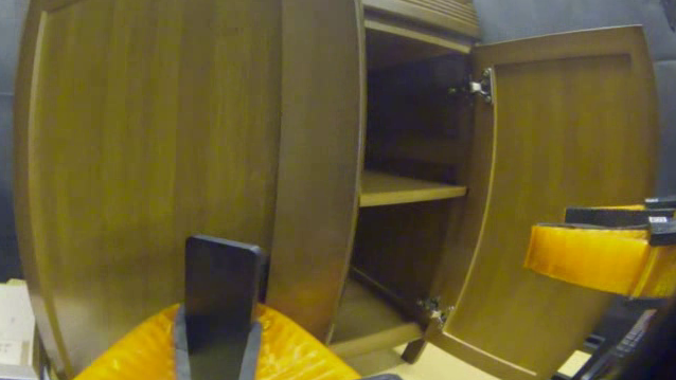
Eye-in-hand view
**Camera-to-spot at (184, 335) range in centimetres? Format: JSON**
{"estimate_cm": 10.6}

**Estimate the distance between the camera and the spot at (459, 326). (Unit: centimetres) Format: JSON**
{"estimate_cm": 50.8}

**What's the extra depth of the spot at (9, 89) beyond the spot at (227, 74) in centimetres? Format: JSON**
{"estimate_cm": 33.2}

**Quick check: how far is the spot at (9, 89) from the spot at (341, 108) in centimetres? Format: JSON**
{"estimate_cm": 85.0}

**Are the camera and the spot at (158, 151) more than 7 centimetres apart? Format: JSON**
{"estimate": true}

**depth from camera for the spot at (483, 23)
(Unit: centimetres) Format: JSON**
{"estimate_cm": 45.1}

